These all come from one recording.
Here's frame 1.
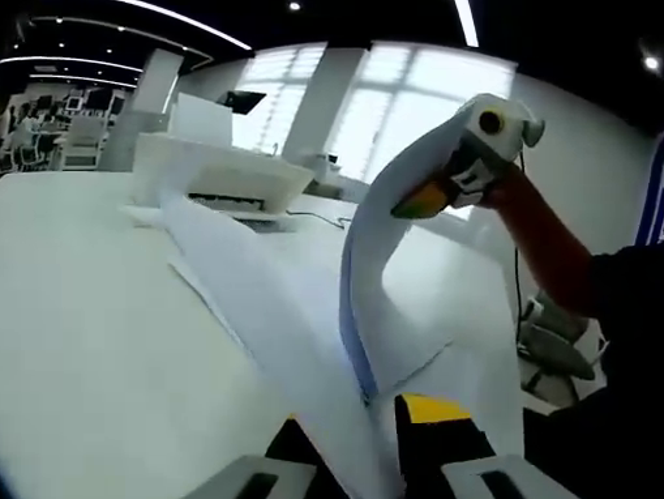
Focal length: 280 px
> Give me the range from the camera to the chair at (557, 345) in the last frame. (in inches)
41.0
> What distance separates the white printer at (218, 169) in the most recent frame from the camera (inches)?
20.3
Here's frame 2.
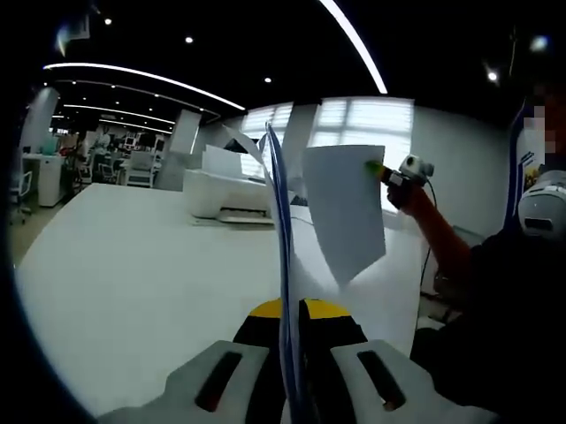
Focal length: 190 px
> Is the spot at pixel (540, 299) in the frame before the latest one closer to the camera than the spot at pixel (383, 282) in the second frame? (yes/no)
No
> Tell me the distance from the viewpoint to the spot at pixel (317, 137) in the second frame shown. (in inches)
121.4
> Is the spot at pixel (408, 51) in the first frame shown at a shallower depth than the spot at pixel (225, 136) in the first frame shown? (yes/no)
No
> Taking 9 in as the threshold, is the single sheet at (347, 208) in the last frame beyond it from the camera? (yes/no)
Yes
